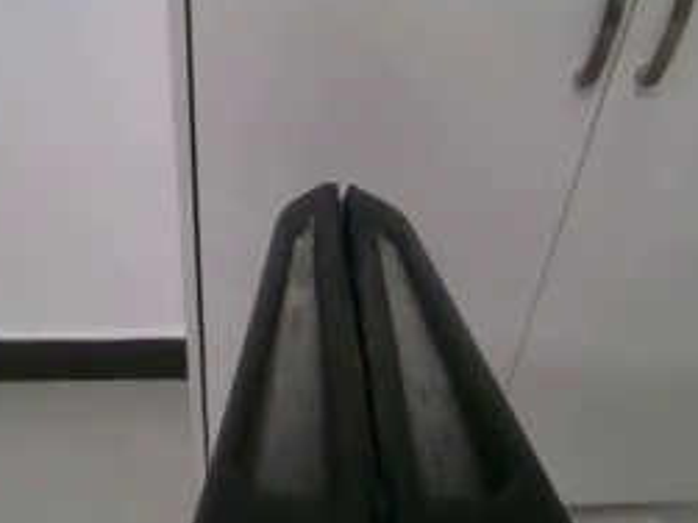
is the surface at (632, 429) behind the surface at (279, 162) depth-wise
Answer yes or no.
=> yes
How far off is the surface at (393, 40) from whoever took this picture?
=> 56.5 centimeters
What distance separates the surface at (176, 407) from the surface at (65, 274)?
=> 24.0 centimeters
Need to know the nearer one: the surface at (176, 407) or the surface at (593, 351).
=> the surface at (593, 351)
